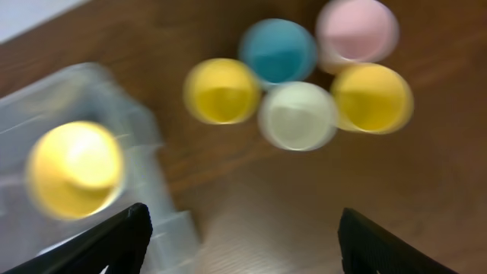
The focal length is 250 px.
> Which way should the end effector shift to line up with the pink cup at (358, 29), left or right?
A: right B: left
A
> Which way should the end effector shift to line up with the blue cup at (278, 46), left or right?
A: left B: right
B
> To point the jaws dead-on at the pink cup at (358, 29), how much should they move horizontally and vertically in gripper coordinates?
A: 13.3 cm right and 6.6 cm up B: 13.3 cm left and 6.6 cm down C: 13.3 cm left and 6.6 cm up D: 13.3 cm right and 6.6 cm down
A
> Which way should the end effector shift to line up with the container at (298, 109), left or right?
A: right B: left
A
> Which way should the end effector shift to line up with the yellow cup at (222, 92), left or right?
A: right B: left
B
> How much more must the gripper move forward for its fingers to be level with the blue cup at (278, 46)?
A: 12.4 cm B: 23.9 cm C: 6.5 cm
B
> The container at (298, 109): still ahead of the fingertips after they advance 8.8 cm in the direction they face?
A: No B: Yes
B
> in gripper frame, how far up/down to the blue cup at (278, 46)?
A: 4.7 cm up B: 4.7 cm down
A
